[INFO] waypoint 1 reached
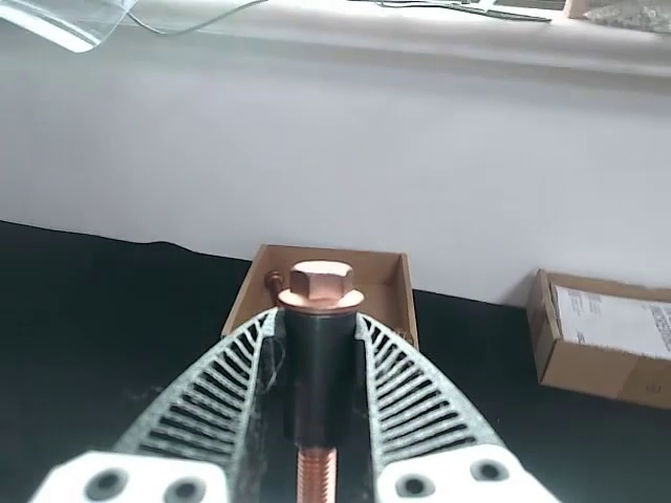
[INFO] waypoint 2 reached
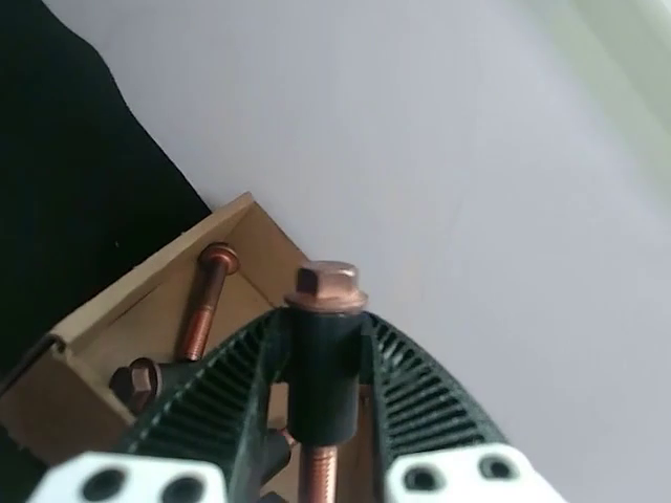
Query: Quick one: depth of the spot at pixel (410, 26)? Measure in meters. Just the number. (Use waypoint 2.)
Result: 0.244
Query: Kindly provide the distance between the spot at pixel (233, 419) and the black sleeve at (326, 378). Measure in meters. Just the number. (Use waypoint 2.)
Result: 0.038
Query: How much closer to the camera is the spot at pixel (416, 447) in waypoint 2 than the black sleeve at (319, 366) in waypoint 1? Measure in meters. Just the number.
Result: 0.038
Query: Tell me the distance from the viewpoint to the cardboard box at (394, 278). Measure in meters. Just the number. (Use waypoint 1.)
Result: 0.505
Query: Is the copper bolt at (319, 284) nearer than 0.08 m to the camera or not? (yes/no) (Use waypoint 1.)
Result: no
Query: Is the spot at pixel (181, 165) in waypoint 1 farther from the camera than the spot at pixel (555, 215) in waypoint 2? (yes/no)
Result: yes
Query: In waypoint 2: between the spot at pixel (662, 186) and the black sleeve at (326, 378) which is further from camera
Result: spot at pixel (662, 186)
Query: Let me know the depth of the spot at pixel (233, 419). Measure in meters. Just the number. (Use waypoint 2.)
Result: 0.091
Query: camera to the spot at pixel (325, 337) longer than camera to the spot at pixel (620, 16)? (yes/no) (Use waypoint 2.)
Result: no
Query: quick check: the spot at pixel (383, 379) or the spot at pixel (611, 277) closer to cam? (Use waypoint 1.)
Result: spot at pixel (383, 379)
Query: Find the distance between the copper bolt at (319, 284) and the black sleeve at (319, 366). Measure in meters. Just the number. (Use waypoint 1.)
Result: 0.022
